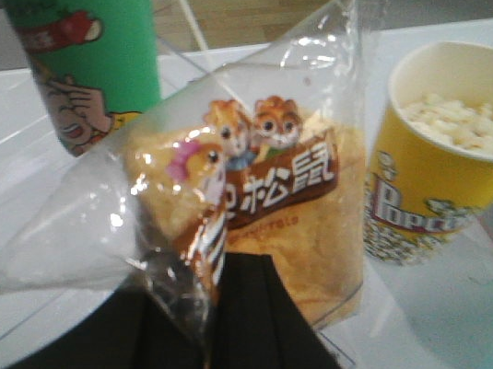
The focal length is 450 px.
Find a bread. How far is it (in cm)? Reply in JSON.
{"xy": [282, 213], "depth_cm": 12.2}
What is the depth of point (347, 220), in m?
0.134
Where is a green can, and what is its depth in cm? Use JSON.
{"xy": [89, 56], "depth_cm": 20.7}
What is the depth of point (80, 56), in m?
0.207
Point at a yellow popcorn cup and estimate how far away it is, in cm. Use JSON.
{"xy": [433, 158], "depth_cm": 29.8}
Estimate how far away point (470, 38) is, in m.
0.628
